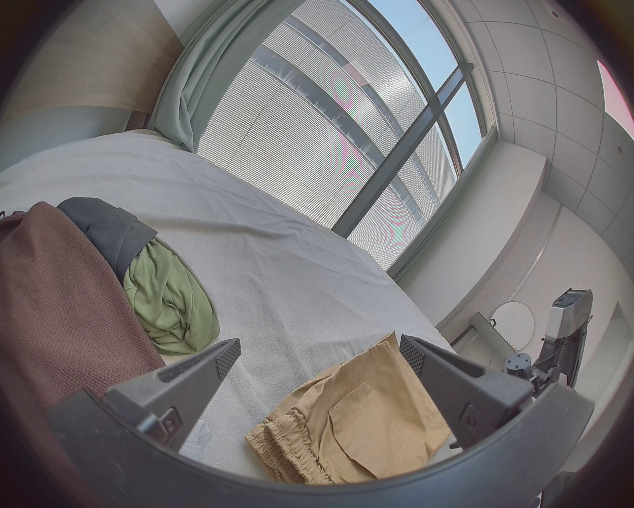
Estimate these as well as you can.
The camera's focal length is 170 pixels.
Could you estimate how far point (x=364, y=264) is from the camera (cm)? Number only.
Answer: 107.7
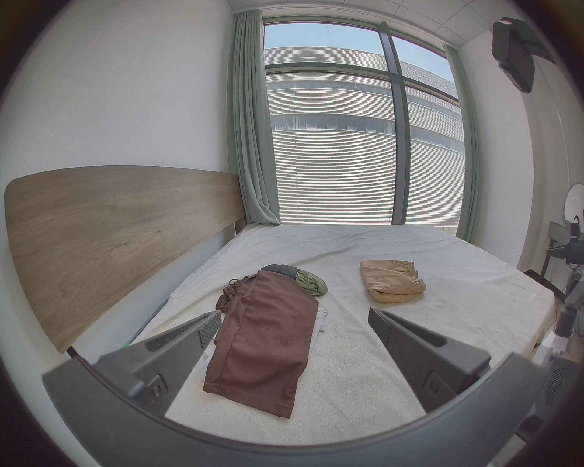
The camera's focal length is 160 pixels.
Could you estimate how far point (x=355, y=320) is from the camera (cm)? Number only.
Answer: 41.3
